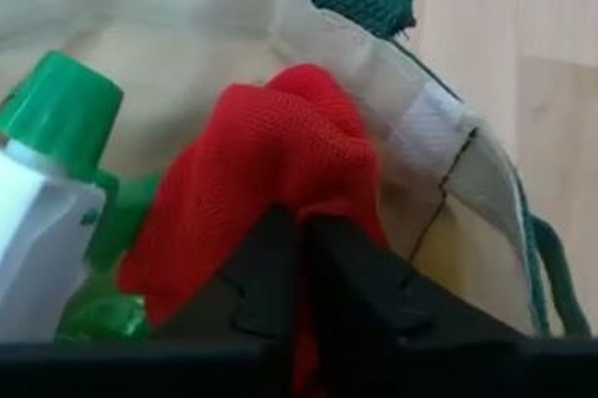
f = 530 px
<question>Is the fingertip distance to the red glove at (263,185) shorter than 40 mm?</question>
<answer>Yes</answer>
